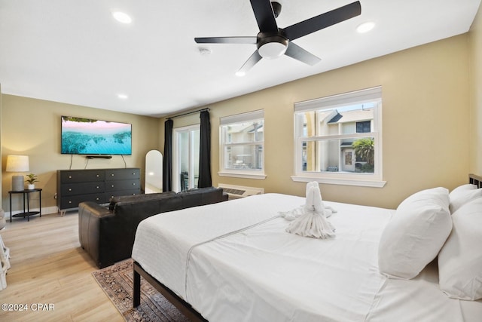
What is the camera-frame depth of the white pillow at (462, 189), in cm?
150.0
